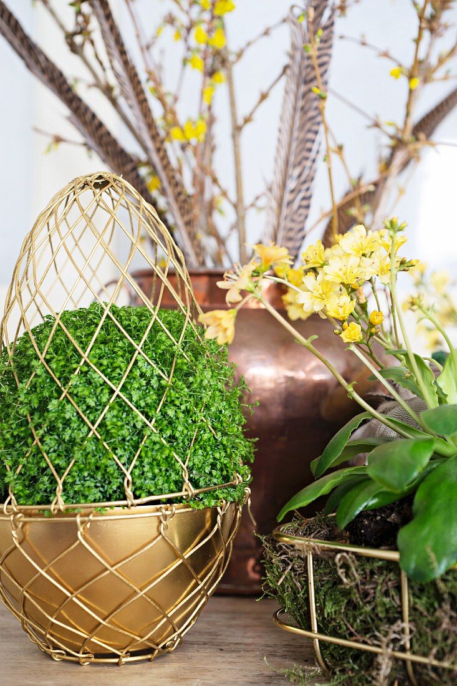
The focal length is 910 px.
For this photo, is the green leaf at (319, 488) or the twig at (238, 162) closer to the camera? The green leaf sits closer.
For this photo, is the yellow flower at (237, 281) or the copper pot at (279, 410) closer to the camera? The yellow flower sits closer.
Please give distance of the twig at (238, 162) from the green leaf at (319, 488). They're about 13.6 inches apart.
